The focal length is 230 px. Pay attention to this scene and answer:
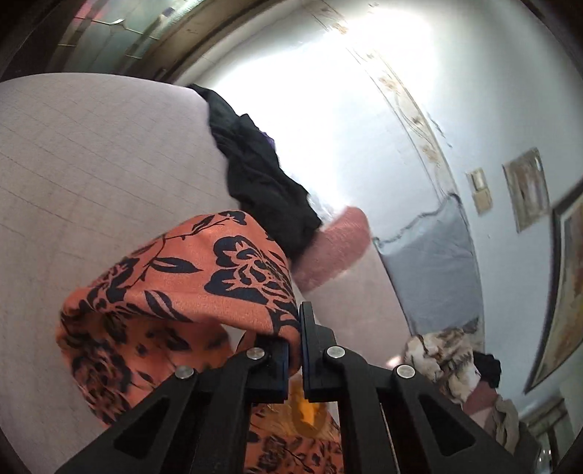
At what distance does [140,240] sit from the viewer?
210 millimetres

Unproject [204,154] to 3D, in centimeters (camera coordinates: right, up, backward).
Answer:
(-15.3, 14.7, -36.5)

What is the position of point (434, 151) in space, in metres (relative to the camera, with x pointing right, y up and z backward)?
(0.471, 0.290, -0.609)

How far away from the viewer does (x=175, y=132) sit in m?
0.311

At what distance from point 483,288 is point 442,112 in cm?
67.6

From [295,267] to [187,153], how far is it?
35.7 centimetres

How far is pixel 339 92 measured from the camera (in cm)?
62.0

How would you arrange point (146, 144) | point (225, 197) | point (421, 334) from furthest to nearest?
point (421, 334) > point (225, 197) > point (146, 144)

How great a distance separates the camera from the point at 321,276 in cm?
54.2

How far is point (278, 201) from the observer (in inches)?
16.76

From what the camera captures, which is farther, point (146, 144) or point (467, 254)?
point (467, 254)

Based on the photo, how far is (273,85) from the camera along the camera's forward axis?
648 mm

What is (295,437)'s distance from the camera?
0.774 feet

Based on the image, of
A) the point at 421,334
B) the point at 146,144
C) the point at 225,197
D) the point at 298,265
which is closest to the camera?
the point at 146,144

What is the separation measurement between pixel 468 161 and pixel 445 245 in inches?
12.47

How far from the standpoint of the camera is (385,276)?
603mm

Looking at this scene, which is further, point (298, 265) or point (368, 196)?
point (368, 196)

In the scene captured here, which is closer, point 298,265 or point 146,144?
point 146,144

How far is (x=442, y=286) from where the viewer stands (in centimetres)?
64.0

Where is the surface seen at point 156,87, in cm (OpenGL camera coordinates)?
(-24.2, 27.5, -29.2)

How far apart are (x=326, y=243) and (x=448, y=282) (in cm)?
47.7

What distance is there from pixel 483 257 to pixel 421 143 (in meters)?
0.491

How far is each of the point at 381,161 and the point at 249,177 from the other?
0.463 metres
